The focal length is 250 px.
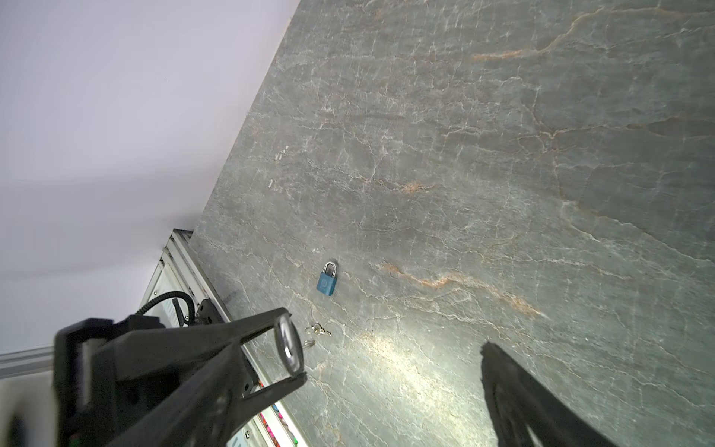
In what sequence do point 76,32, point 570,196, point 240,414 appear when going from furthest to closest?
point 76,32 → point 570,196 → point 240,414

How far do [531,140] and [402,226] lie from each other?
164 mm

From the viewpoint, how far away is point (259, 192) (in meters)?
0.48

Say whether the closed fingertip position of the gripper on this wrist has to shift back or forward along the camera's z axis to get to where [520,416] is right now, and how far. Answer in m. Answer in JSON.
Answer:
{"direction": "back", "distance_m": 0.021}

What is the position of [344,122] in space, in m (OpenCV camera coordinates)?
(-0.027, -0.138, 0.399)

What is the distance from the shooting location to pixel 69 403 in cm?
11.7

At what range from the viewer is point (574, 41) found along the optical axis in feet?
0.86

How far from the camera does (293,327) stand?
0.15 metres

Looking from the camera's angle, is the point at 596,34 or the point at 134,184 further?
the point at 134,184

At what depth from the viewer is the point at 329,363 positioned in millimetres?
339

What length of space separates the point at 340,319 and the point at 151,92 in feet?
1.67

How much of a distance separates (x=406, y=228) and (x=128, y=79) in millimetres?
531

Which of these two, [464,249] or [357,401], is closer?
[464,249]

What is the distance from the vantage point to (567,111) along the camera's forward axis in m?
0.25

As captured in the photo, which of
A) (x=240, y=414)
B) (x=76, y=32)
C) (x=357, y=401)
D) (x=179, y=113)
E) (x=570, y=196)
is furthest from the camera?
(x=179, y=113)

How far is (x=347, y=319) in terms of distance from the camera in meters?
0.34

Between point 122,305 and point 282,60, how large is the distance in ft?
2.11

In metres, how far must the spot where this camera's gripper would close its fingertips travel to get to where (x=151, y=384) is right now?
0.12

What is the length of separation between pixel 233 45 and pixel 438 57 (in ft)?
1.41

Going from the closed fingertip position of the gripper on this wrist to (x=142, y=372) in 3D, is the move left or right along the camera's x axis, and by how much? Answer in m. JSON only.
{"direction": "left", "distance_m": 0.106}

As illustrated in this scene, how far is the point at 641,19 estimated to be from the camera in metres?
0.24

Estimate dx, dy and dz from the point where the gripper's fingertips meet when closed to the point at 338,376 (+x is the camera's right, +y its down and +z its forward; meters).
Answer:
(-0.029, 0.148, 0.235)

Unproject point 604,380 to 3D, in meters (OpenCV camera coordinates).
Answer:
(0.202, 0.130, 0.209)

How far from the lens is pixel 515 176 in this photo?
0.875 ft

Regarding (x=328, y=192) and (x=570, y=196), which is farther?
(x=328, y=192)

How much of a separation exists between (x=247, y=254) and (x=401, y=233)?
301mm

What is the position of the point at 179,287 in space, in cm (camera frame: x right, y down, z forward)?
(-40.6, 15.0, 55.7)
